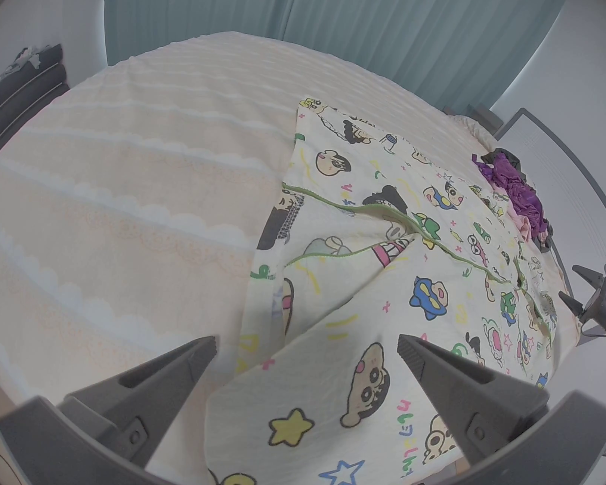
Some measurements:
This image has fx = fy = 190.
Input: How far is the point at x=278, y=419 from me, looking through this camera? Round it.
Output: 7 centimeters.
Input: The point at x=144, y=116 or the point at x=246, y=351, which one's closer?
Output: The point at x=246, y=351.
Input: Please tell me the depth of the point at x=377, y=240 as seen from the camera. Round it.
Output: 16 centimeters.
Input: What's the camera's distance to the point at x=249, y=190? Round it.
Output: 15 centimeters.
Input: Estimate how far the point at x=377, y=240 lies from the point at x=278, y=419 in the physical scene. Round it.
Output: 14 centimeters.
Input: camera to the point at x=314, y=246 distance pls
Round it.
Output: 14 centimeters.
